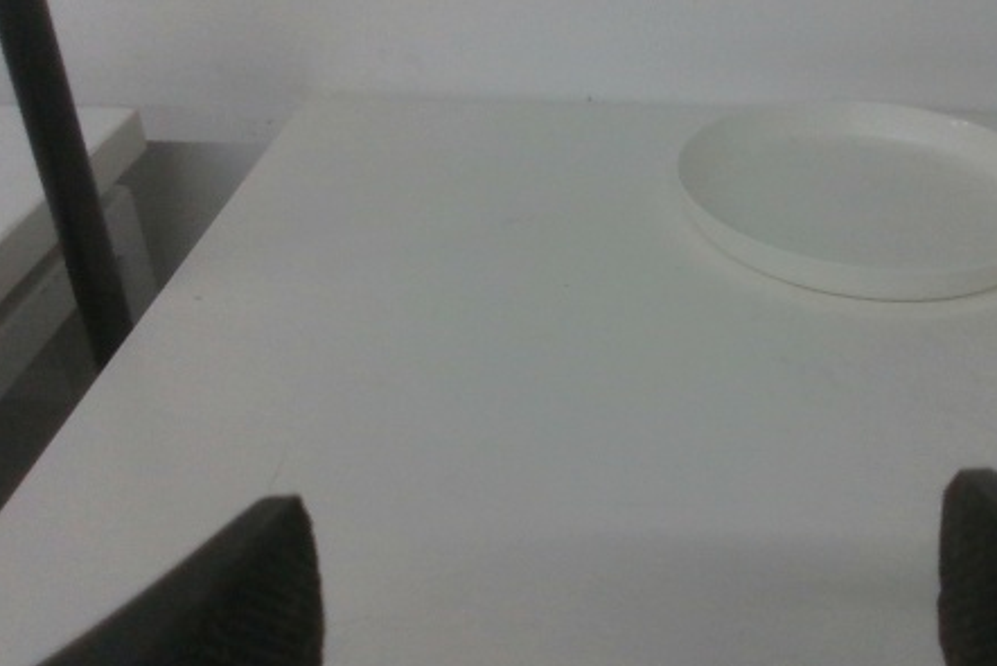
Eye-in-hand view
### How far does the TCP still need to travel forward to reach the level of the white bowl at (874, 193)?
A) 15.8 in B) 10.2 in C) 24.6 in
A) 15.8 in

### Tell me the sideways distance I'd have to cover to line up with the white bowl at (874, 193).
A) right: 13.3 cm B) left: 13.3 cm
A) right: 13.3 cm

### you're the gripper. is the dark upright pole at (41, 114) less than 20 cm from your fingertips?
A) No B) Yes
A) No

